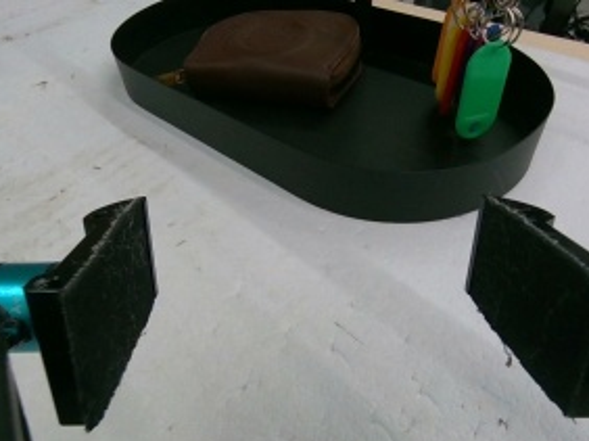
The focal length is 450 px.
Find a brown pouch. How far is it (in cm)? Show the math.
Position in the image: (276, 57)
Edges: (195, 48), (357, 61)
Apparent span = sqrt((357 - 195)**2 + (61 - 48)**2) = 163 px
Real span ~ 10.7 cm
Depth = focal length * real span / apparent span = 450 * 10.7 / 163 = 29.5 cm
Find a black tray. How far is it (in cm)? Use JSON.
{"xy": [372, 157], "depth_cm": 24.3}
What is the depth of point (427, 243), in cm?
19.8
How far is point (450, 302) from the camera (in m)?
0.176
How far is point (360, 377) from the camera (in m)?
0.158
